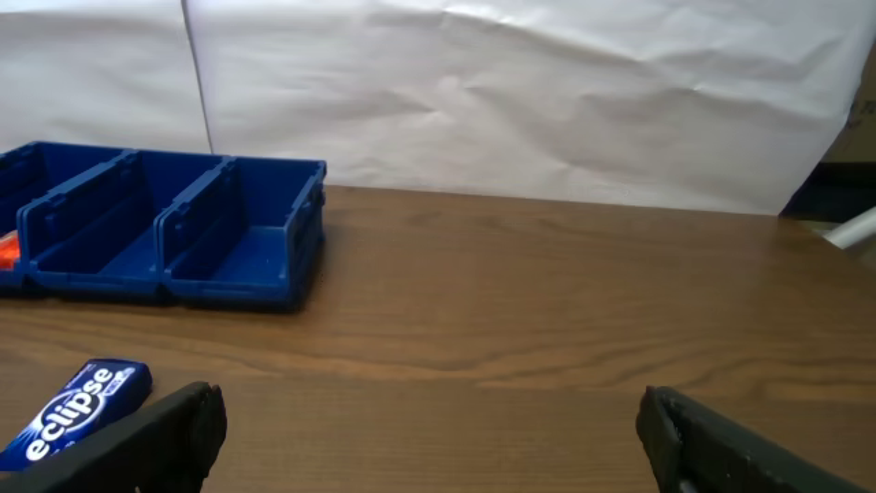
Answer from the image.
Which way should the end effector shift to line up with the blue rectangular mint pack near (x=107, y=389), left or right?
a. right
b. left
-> b
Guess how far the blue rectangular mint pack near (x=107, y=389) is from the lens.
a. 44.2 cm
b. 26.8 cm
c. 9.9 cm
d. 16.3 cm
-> b
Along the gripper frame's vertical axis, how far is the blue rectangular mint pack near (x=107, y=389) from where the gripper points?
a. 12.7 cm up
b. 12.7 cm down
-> b
